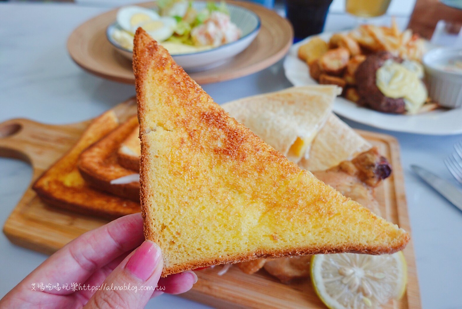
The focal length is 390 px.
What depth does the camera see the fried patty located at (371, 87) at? 431mm.
